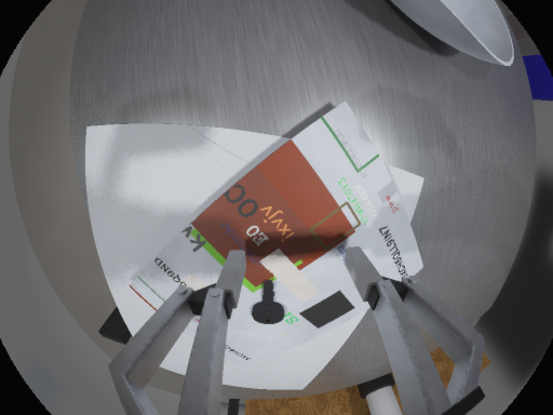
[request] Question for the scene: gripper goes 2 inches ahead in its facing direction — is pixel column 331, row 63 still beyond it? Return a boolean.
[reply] False
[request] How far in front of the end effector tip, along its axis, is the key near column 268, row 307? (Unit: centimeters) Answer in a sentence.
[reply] The gripper's remaining advance to be level with the key near column 268, row 307 is 0.9 centimeters.
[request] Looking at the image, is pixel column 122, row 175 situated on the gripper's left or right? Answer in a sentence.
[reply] The lateral correction needed for pixel column 122, row 175 is to the left.
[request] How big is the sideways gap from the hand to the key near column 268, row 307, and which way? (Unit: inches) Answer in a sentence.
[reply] I need to move sideways to line up with the key near column 268, row 307, and the move is 0.7 inches left.
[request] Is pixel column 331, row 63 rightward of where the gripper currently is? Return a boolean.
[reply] True
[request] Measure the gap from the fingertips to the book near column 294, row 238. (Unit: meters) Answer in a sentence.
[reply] The book near column 294, row 238 lies roughly 0.014 meters from the fingertips.
